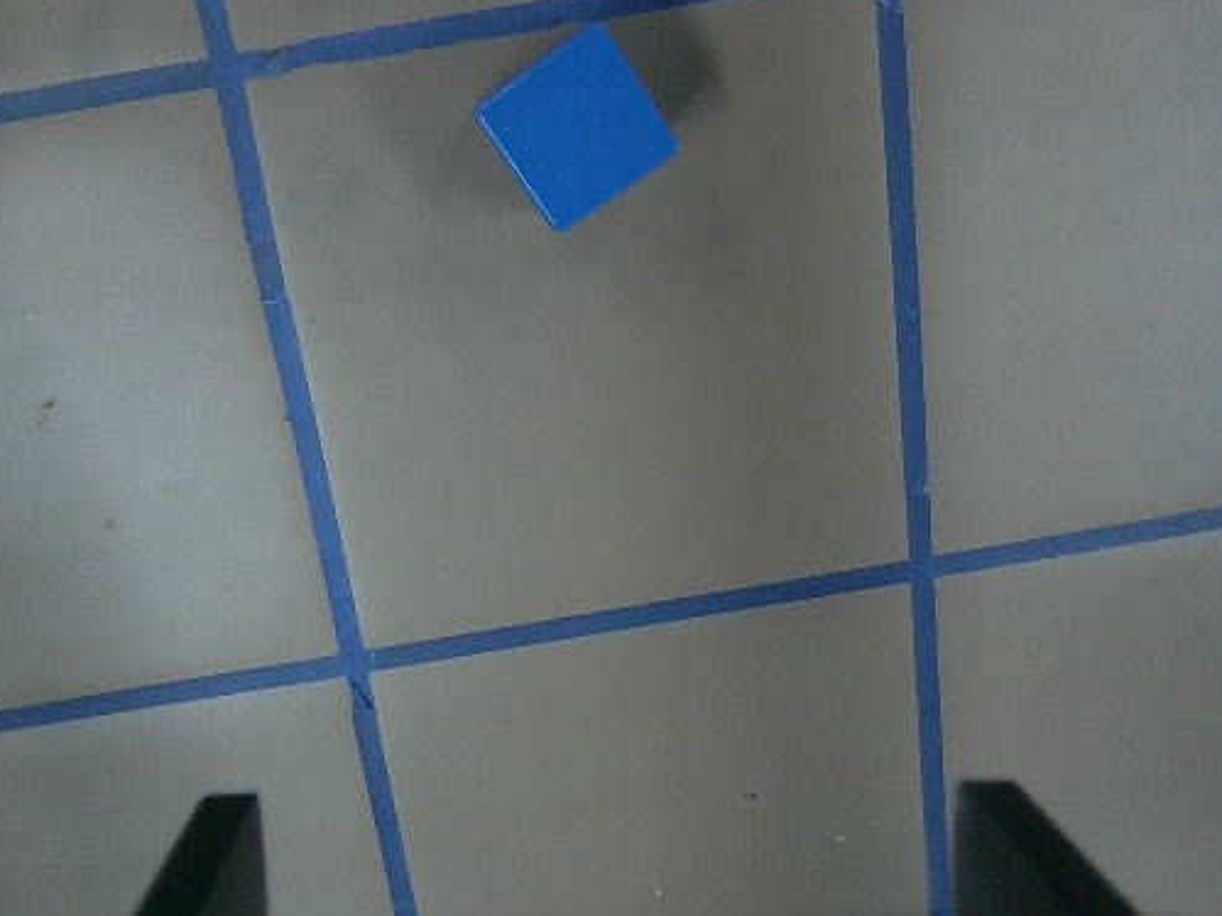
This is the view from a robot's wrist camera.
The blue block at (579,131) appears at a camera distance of 0.368 metres.
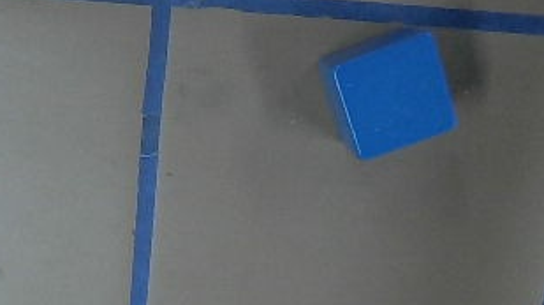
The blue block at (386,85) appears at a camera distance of 0.391 metres.
